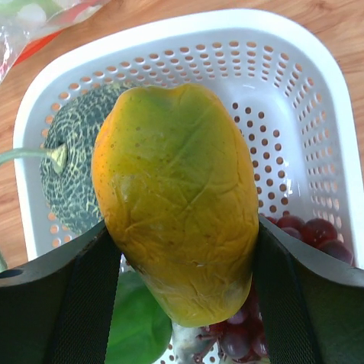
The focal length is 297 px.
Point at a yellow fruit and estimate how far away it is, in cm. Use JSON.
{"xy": [177, 173], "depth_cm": 9.2}
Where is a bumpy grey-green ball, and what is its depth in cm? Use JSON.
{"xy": [74, 181], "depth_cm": 17.3}
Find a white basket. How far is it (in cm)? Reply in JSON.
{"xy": [307, 135], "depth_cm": 22.7}
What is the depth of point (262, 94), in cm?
25.4
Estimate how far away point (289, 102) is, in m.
0.242
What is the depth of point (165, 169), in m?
0.092
